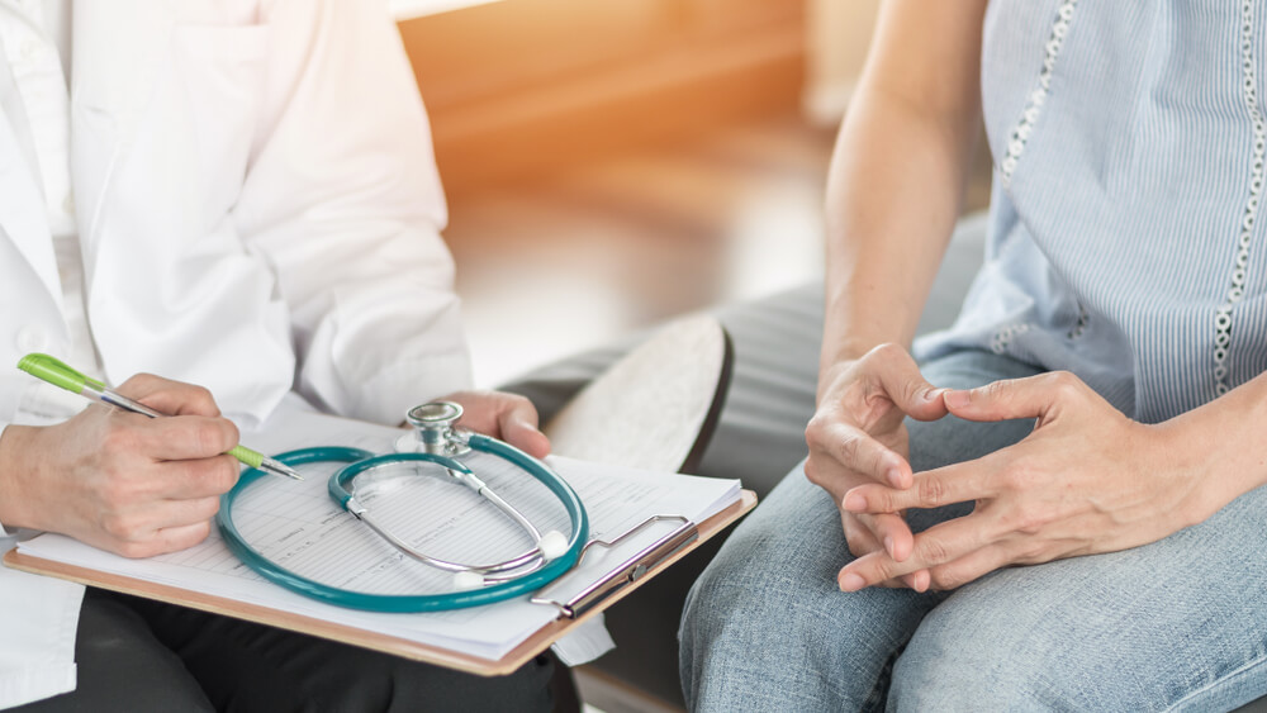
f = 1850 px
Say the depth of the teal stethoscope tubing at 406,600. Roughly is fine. About 78 centimetres from the camera.
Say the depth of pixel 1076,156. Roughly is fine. About 99 centimetres from the camera.
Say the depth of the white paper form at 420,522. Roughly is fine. About 86 centimetres from the camera.
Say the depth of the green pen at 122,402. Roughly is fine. About 85 centimetres from the camera.
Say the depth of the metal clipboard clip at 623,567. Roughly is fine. About 81 centimetres from the camera.
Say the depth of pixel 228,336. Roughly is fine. About 103 centimetres from the camera.
